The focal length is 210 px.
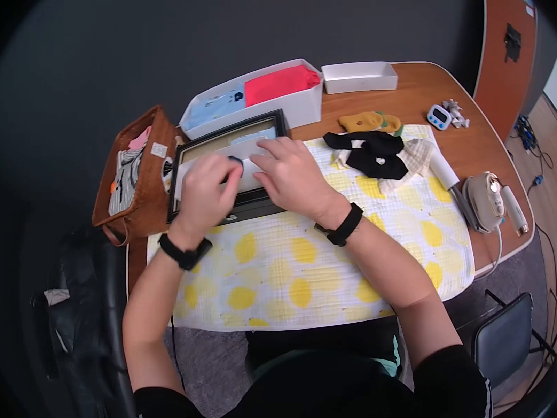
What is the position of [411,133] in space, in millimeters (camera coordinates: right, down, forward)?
(352, -205, 466)

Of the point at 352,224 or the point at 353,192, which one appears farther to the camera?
the point at 353,192

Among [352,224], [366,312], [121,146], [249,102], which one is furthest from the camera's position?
[121,146]

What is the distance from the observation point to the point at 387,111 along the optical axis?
498 mm

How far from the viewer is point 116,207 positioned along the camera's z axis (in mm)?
543

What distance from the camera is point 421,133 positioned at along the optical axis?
1.505ft

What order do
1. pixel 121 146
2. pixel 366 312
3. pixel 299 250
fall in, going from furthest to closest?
pixel 121 146 → pixel 299 250 → pixel 366 312

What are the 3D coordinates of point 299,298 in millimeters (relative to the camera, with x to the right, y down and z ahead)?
(43, 184, 413)

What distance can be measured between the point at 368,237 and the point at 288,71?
520 mm

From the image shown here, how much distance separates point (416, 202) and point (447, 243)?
0.389 ft

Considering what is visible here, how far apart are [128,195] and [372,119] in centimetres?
71.7

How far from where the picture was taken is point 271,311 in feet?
1.37

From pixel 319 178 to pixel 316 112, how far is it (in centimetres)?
31.2

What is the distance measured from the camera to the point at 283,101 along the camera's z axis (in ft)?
1.64

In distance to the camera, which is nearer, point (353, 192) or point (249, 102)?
point (353, 192)

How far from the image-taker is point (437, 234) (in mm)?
364

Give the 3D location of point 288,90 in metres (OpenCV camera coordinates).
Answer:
(0.023, -0.311, 0.500)

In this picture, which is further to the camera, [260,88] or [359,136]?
[260,88]

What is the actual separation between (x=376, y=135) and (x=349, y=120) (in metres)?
0.09

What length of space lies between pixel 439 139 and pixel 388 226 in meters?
0.30

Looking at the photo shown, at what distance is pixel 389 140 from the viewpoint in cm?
43.4

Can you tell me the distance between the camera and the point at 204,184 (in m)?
0.29

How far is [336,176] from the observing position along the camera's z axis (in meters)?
0.48
